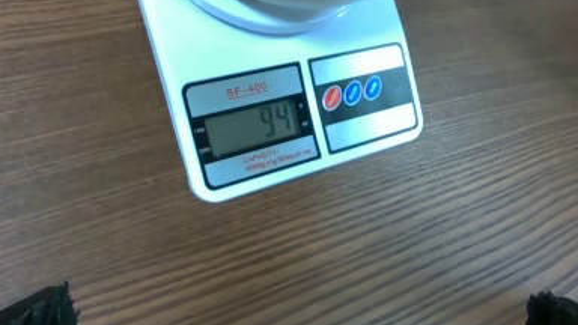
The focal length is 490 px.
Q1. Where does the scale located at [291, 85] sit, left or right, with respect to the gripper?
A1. left

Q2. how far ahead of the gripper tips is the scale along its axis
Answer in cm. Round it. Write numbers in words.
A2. nineteen centimetres

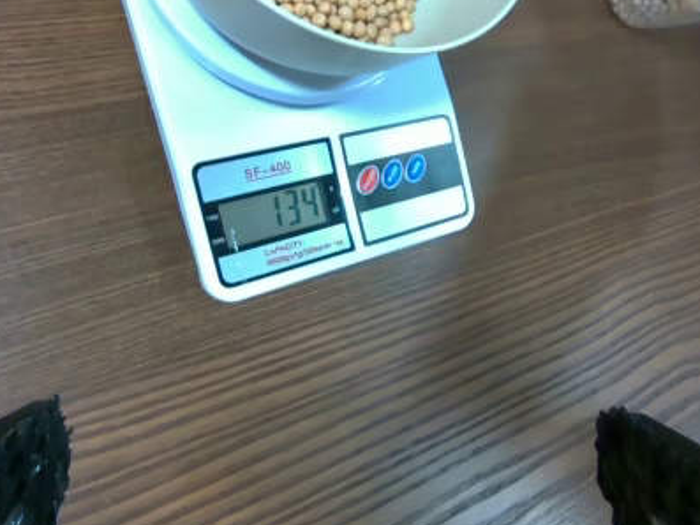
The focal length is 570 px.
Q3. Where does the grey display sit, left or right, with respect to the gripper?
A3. left

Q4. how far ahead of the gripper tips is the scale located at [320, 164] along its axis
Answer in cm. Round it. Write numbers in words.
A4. nineteen centimetres

